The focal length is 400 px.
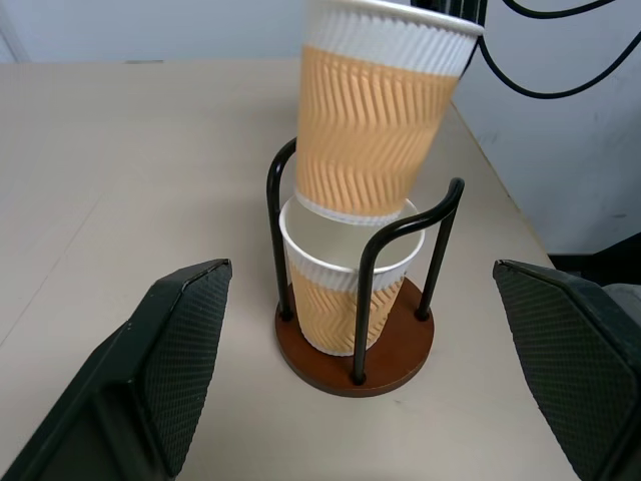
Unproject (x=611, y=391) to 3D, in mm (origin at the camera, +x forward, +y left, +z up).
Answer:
(63, -46, -24)

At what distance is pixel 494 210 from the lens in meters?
0.36

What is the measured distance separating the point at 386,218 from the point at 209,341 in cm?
10.9

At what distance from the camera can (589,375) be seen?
0.07 metres

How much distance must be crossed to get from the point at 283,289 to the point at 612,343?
191 mm

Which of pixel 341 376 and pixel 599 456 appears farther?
pixel 341 376

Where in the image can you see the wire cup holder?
(357,351)

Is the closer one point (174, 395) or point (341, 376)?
point (174, 395)

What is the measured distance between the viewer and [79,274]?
307 millimetres

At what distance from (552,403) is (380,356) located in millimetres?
169

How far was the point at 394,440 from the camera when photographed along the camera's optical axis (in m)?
0.22

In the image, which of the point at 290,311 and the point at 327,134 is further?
the point at 290,311

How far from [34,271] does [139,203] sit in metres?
0.10

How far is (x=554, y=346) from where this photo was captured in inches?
3.09

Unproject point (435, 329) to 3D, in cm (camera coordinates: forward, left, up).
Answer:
(26.8, -7.6, -5.9)

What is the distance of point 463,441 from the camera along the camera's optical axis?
216 millimetres

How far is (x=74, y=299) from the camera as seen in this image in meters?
0.29

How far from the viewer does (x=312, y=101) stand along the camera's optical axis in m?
0.15
